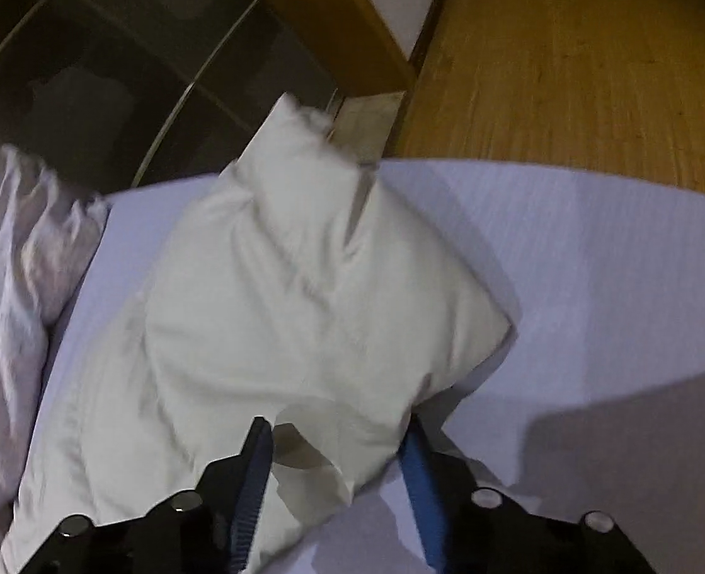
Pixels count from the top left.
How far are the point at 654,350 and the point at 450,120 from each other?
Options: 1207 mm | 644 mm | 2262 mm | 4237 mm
1207 mm
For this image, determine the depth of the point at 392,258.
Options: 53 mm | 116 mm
116 mm
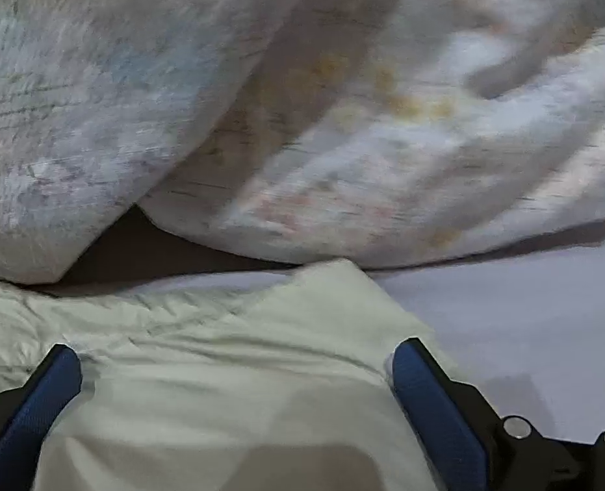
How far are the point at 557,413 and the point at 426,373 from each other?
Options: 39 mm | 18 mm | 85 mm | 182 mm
85 mm
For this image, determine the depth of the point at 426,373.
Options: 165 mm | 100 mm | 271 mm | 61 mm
100 mm
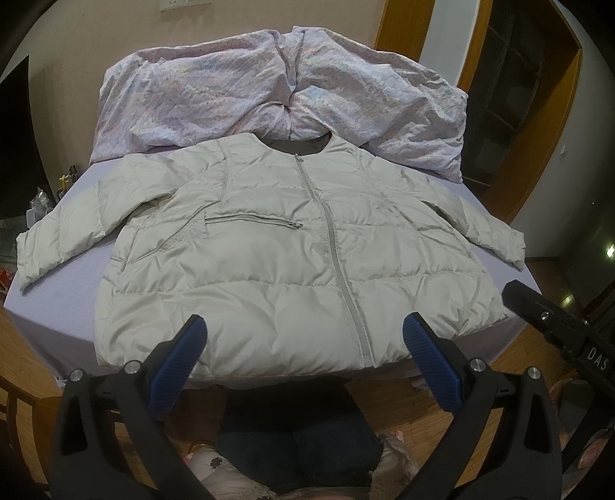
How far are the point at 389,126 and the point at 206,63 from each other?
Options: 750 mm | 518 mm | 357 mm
518 mm
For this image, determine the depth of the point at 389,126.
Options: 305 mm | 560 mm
560 mm
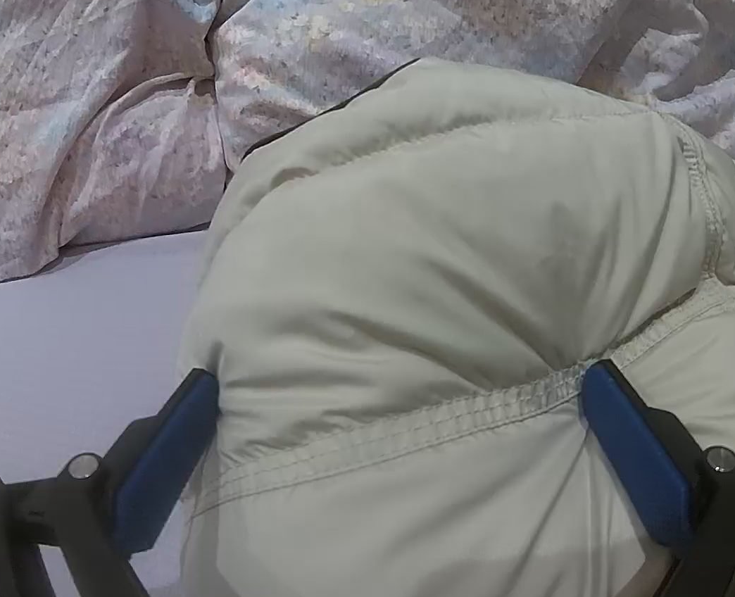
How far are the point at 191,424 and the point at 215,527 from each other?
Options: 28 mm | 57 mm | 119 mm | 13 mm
28 mm
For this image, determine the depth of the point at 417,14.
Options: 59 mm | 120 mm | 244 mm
244 mm
